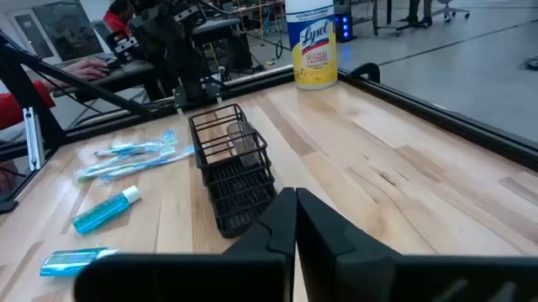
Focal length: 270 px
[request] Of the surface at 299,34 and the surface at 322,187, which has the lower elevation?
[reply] It's the surface at 322,187.
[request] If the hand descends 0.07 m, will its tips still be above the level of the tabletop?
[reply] yes
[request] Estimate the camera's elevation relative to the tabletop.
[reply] The camera is at 0.241 m.
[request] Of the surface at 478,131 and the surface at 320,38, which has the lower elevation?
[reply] The surface at 478,131 is lower.
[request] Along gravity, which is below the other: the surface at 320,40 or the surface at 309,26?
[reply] It's the surface at 320,40.
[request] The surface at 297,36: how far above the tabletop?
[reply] Its height is 0.128 m.
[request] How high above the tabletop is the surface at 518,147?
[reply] It's 0.016 m up.
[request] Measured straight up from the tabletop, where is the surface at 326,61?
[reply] Its height is 0.062 m.
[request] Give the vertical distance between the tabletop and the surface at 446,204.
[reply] Its height is 0.000 m.
